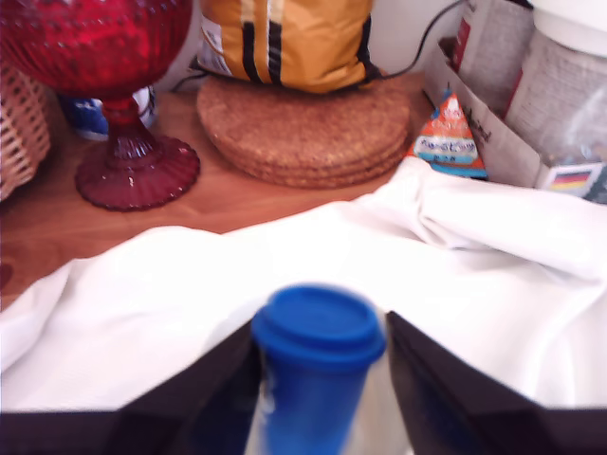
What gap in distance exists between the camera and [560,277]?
265 millimetres

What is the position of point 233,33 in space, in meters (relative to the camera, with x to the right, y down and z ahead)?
(-0.058, -0.152, 0.340)

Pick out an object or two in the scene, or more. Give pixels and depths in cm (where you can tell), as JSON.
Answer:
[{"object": "capsule", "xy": [317, 355]}, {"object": "bright red footed glass bowl", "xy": [107, 66]}, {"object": "cloth", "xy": [445, 255], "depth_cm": 28.2}]

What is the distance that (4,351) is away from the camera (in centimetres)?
20.2

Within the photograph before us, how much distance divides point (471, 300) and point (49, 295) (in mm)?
238

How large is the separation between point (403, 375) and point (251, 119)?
0.279 meters

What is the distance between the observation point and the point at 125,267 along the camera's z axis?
24.8cm

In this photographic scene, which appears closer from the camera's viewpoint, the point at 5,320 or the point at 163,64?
the point at 5,320

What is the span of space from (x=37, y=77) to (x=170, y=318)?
158mm

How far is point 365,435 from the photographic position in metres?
0.205

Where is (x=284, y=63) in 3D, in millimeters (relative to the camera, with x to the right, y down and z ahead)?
(-19, -130, 345)

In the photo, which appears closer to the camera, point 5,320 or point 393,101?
point 5,320

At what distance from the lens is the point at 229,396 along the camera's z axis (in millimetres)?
96

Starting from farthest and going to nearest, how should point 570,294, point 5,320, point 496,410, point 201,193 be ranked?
point 201,193 > point 570,294 > point 5,320 > point 496,410

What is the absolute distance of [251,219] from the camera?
0.310 metres

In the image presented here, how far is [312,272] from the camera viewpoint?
0.266 m

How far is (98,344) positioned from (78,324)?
17 mm

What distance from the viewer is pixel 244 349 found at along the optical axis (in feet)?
0.351
